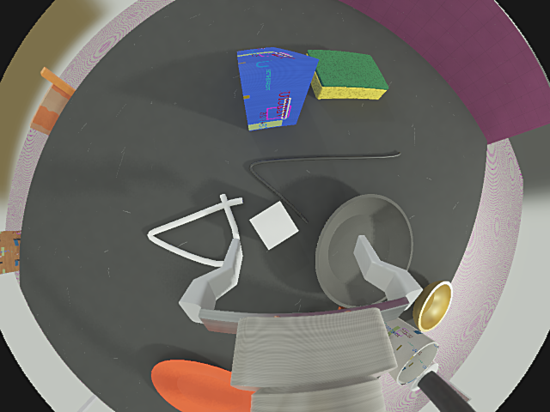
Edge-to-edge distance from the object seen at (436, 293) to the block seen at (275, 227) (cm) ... 22.7
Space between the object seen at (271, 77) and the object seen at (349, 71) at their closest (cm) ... 3.7
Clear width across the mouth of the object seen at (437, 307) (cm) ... 8.1
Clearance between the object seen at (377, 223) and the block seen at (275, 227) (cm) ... 2.5
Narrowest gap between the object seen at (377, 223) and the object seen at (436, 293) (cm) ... 6.6
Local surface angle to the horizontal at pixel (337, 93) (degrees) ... 90
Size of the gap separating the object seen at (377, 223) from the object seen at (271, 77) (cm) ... 11.2
